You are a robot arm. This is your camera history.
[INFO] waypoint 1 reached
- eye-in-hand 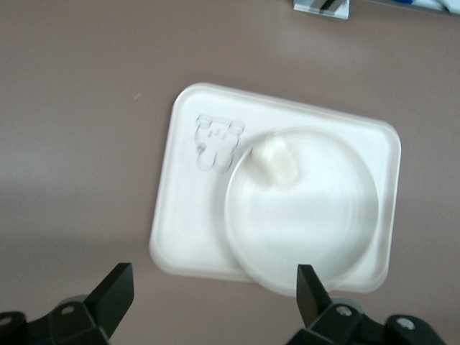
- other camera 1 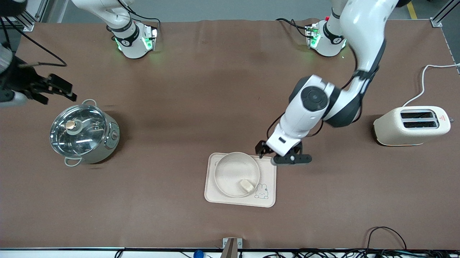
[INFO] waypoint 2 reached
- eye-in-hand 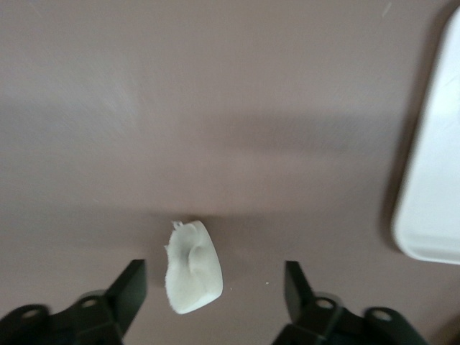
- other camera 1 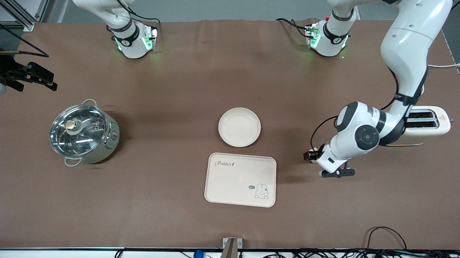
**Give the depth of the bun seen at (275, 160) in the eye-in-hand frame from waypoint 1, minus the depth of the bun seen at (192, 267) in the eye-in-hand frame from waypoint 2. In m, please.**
0.088 m

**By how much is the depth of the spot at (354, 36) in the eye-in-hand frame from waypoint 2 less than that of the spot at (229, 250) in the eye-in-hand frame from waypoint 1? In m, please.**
0.123 m

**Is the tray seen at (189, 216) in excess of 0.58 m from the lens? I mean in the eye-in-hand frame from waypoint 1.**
no

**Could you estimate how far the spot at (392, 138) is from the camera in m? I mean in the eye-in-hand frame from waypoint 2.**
~0.235 m

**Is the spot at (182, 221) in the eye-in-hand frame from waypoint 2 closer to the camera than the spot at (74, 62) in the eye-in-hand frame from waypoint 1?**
yes

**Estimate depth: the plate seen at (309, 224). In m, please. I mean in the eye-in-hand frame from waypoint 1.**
~0.359 m

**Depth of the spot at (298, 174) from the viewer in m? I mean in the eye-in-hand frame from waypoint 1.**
~0.359 m

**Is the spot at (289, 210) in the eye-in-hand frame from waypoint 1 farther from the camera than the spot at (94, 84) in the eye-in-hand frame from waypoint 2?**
yes

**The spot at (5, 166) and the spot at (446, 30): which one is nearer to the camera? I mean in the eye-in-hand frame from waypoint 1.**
the spot at (5, 166)

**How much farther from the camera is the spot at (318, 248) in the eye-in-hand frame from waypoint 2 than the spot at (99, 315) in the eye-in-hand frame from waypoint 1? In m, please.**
0.138 m

